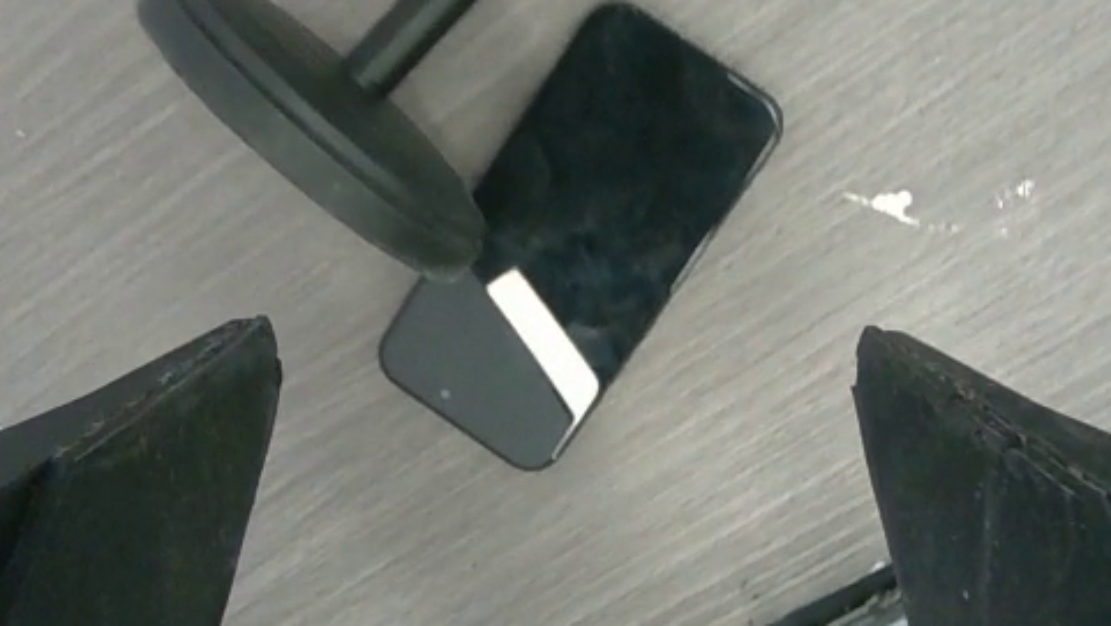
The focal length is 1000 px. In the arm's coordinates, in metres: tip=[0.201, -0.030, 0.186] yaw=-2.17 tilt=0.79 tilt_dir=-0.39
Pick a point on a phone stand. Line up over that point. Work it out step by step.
Phone stand: pixel (296, 95)
Spot straight below the gripper: (679, 214)
Offset right in the image ≈ -0.076 m
Offset up in the image ≈ 0.037 m
Image right, in the arm's axes = (cos(yaw), sin(yaw)) = (cos(-2.17), sin(-2.17)) = (-0.564, -0.826)
Image up, in the arm's axes = (-sin(yaw), cos(yaw)) = (0.826, -0.564)
Move = offset right · image right + offset up · image up = -0.076 · (-0.564, -0.826) + 0.037 · (0.826, -0.564) = (0.073, 0.042) m
Target = tip + move = (0.201, -0.030) + (0.073, 0.042) = (0.274, 0.012) m
Length of the move = √(0.073² + 0.042²) = 0.084 m
Lined up before moving (within 0.02 m)? 0.084 ≥ 0.02, so no
